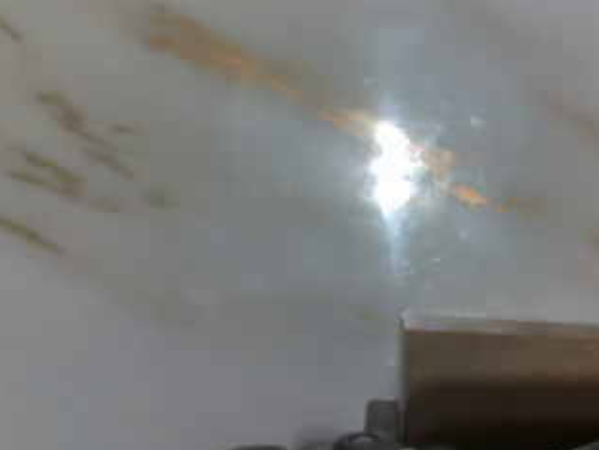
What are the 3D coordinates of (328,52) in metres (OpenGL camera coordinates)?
(0.009, 0.052, -0.261)

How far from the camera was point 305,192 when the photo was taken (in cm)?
25.9

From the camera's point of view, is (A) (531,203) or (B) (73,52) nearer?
(A) (531,203)

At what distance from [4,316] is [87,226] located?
36mm

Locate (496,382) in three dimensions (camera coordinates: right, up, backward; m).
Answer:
(0.037, -0.029, -0.159)

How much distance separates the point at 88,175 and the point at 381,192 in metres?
0.088

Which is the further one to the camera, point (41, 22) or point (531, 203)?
point (41, 22)

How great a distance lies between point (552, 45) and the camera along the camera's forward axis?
25.2 centimetres

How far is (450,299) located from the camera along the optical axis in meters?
0.252

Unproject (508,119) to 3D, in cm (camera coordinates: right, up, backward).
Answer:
(6.2, 3.1, -25.3)

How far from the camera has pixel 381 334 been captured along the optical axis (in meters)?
0.254

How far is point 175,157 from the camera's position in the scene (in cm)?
26.5

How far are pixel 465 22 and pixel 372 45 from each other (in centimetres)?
2.9

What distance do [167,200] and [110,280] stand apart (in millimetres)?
29

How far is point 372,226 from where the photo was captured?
10.08 inches

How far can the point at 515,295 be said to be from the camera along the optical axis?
249 mm

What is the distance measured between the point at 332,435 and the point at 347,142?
0.283 feet

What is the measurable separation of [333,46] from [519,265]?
0.086 m

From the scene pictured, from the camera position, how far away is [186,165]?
0.264 meters

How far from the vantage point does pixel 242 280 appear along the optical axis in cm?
26.0
